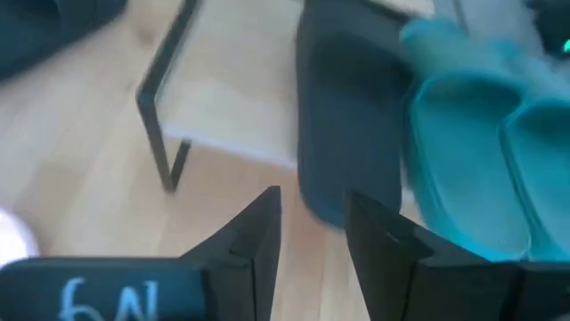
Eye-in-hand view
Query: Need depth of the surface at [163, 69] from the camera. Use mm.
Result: 195 mm
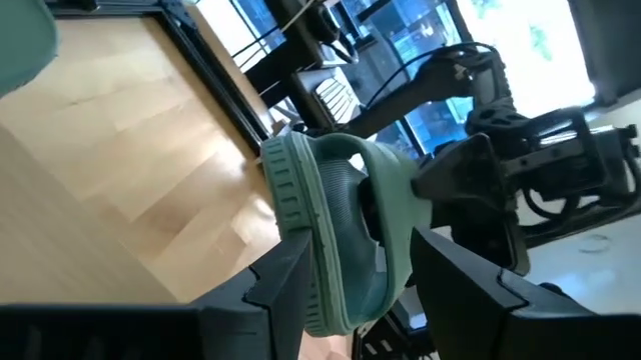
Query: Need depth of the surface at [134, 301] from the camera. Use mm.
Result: 190 mm
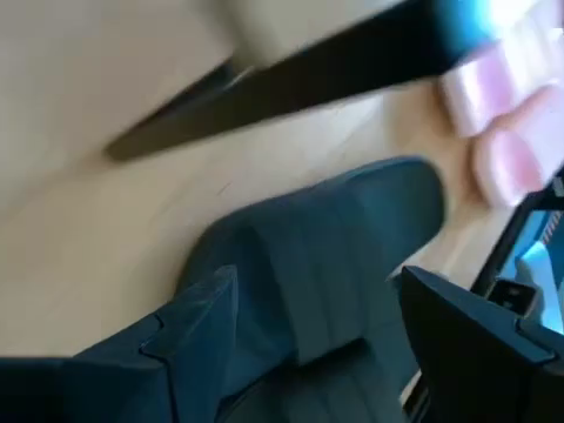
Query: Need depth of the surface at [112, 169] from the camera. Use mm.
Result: 188 mm
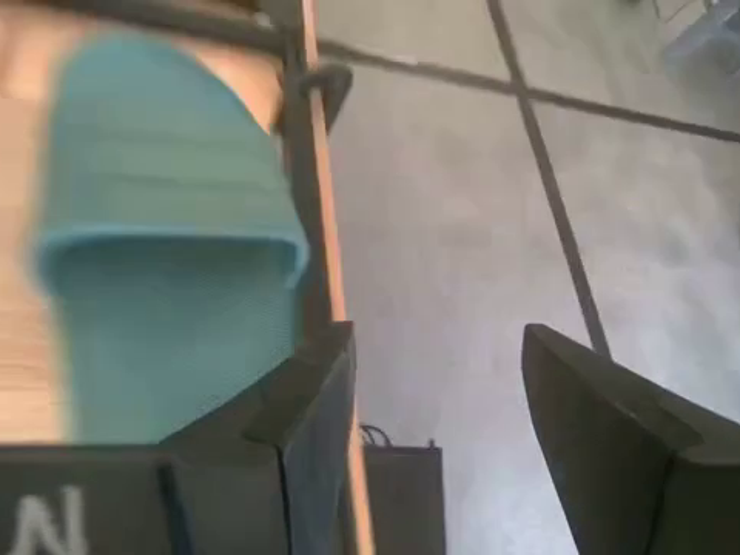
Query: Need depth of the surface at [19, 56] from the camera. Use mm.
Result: 418 mm
